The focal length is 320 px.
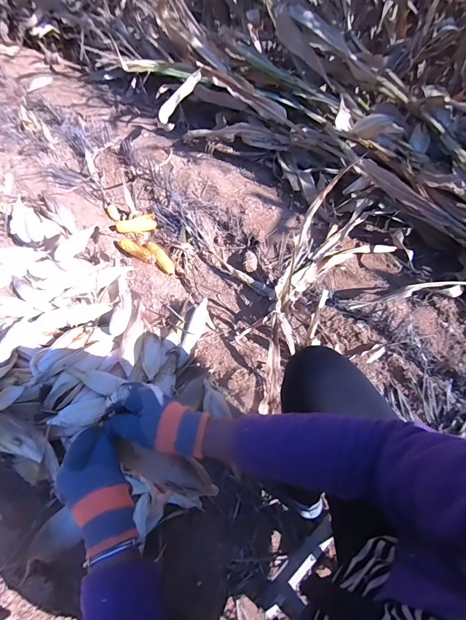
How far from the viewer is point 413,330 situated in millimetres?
969

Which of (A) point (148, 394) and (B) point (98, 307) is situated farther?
(B) point (98, 307)

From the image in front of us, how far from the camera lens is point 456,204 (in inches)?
44.89

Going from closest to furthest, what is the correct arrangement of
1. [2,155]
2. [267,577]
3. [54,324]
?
[267,577], [54,324], [2,155]

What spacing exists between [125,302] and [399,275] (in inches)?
36.95

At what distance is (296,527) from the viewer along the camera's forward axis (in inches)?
30.11

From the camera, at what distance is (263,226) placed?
125.8cm

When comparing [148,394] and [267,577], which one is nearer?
[148,394]

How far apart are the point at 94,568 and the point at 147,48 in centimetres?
217.4

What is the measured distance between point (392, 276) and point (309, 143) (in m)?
0.66

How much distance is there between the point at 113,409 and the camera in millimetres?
409

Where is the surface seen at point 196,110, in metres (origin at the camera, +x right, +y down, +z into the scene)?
(-0.190, -1.045, 1.674)

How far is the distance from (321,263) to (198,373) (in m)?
0.56

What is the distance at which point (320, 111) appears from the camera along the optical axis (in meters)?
1.38

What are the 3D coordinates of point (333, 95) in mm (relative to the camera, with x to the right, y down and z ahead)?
(410, -873, 1299)

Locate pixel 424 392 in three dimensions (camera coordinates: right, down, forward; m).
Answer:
(0.531, 0.228, 0.886)

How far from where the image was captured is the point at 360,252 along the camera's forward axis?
3.805ft

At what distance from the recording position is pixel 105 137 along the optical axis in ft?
5.03

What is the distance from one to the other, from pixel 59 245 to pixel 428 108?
1.46 metres

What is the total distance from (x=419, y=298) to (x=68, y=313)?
114.0 cm

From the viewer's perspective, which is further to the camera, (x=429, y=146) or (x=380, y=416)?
(x=429, y=146)

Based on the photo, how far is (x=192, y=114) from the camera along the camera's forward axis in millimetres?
1688

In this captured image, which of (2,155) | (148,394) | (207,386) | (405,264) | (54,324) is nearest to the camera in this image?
(148,394)
